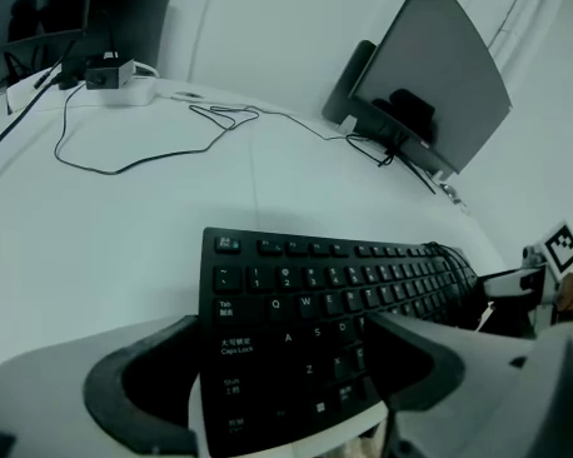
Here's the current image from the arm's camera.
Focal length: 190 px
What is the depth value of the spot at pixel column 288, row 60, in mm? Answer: 416 mm.
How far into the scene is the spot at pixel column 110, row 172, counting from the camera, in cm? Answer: 14 cm.
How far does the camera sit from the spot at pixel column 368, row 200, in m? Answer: 0.30 m.
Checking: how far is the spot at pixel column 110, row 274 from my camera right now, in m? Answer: 0.10 m.
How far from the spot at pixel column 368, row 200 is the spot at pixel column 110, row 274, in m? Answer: 0.33 m.
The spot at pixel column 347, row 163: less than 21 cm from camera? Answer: No.
